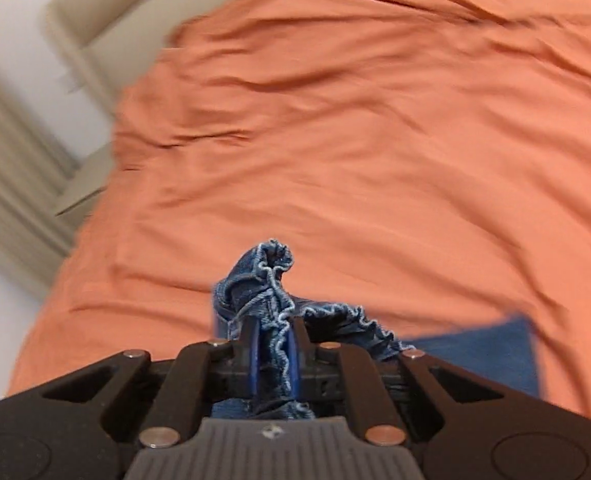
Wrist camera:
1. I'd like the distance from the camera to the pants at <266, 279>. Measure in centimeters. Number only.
13.5
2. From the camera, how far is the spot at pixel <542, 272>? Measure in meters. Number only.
0.319
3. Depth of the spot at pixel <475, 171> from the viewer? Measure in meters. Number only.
0.427
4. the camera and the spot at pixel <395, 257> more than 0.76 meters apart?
no
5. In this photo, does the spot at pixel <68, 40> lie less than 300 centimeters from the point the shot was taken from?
yes
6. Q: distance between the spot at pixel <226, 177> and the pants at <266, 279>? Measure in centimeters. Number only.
56.1
